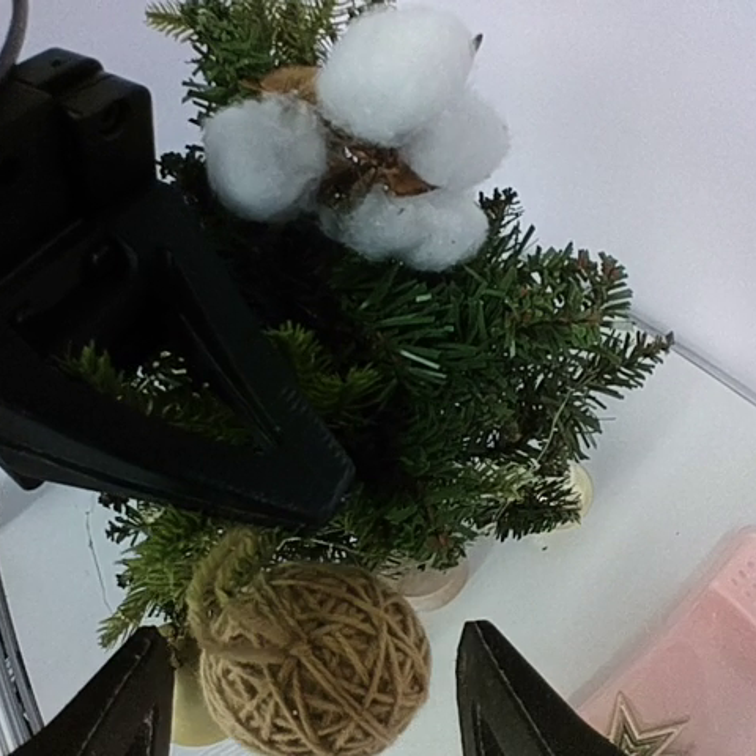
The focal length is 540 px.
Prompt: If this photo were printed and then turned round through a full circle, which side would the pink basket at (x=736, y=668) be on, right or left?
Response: right

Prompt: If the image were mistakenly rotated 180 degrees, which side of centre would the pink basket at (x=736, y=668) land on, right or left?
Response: left

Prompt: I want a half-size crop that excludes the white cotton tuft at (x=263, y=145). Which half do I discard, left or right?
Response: left

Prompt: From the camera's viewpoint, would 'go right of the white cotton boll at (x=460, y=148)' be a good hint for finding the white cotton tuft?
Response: no

